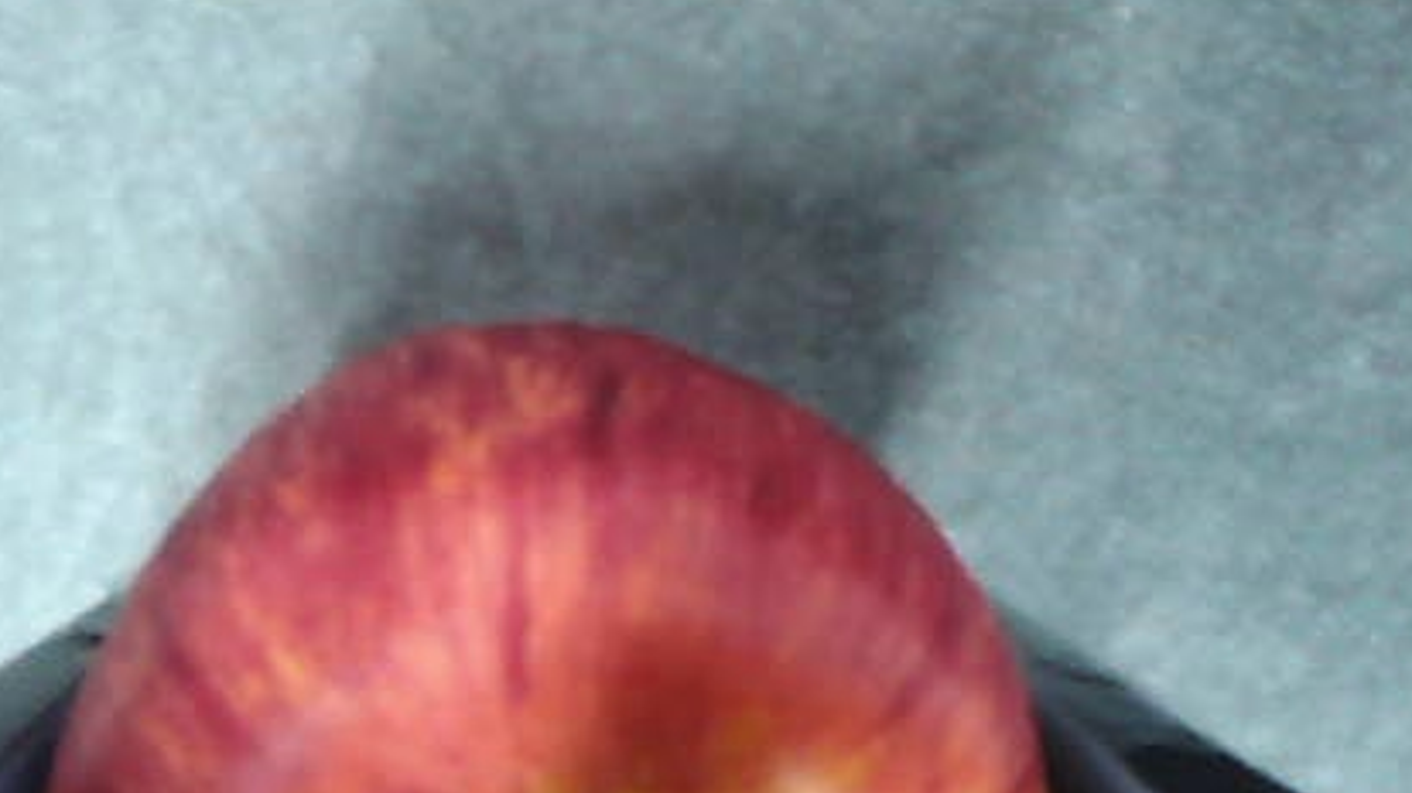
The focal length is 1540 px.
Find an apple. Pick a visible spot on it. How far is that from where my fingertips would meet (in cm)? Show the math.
Where the fingertips would meet: at (548, 628), depth: about 13.4 cm
Apple: at (548, 685), depth: about 8.7 cm
Ahead = object depth - fingertip depth = 8.7 - 13.4 = -4.7 cm
Right of the fingertips: about 0.0 cm
Down from the fingertips: about -0.6 cm
Distance = sqrt(ahead^2 + right^2 + down^2) = sqrt((-4.7)^2 + 0.0^2 + (-0.6)^2) = 4.7 cm
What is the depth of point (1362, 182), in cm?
14.4
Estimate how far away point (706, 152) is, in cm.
14.6
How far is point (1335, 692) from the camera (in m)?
0.152
